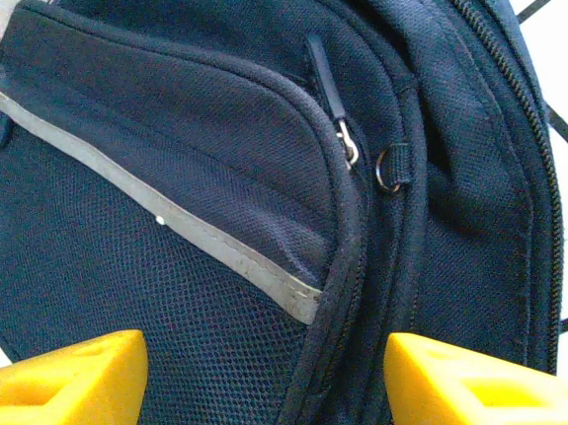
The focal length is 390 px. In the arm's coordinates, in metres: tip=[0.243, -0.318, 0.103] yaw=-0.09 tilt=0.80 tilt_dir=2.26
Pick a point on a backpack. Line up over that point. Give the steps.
Backpack: pixel (193, 141)
Going straight down, the gripper lands at: (290, 344)
Error right in the picture ≈ -0.040 m
Error up in the picture ≈ 0.061 m
Picture right, in the arm's axes = (cos(yaw), sin(yaw)) = (cos(-0.09), sin(-0.09)) = (0.996, -0.090)
Picture up, in the arm's axes = (-sin(yaw), cos(yaw)) = (0.090, 0.996)
Move = error right × picture right + error up × picture up = -0.040 × (0.996, -0.090) + 0.061 × (0.090, 0.996) = (-0.034, 0.064) m
Target = tip + move = (0.243, -0.318) + (-0.034, 0.064) = (0.209, -0.254) m
Distance to move = √((-0.034)² + 0.064²) = 0.072 m
Lined up to begin with (within 0.02 m)? 0.072 ≥ 0.02, so no
